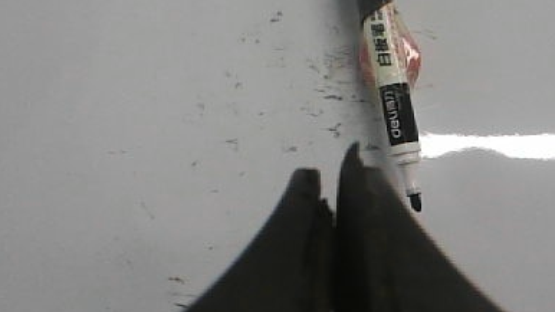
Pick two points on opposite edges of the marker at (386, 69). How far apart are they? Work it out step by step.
Physical span ≈ 2.8 cm
Edge pixels: (364, 76), (419, 59)
Apparent span = sqrt((419 - 364)^2 + (76 - 59)^2) = 58 px
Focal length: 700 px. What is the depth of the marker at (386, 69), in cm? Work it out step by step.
Distance = focal length * physical span / apparent span = 700 * 2.8 / 58 = 33.8 cm
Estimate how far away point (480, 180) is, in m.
0.344
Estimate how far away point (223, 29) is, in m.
0.358
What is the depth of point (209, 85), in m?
0.353
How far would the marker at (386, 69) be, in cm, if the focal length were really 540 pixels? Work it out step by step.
Distance = focal length * physical span / apparent span = 540 * 2.8 / 58 = 26.1 cm
